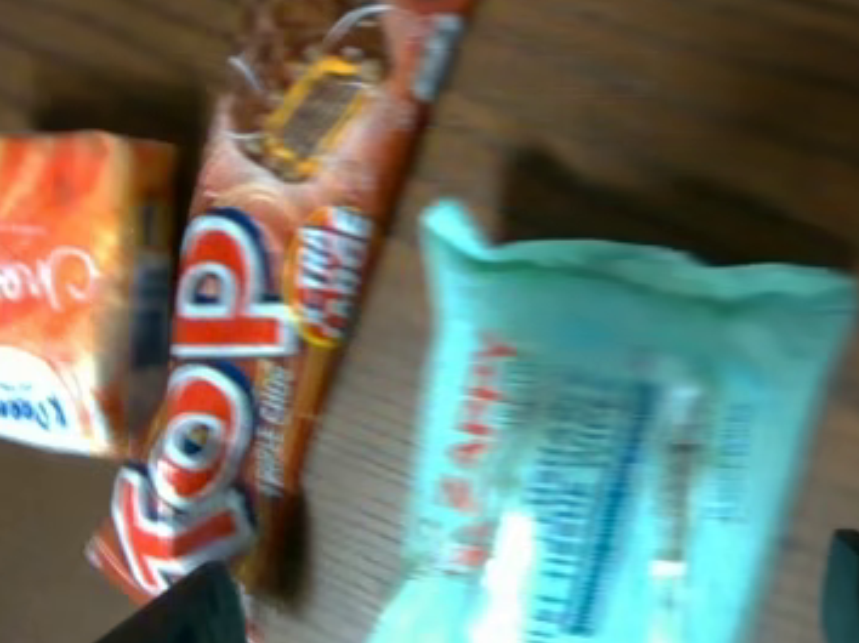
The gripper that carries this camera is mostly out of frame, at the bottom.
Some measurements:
The distance from the gripper fingertips to the brown bar near 289,260 is what? [cm]
10

Could you say whether the teal packet near 588,539 or the orange pouch near 27,282 is closer to the end effector tips?
teal packet

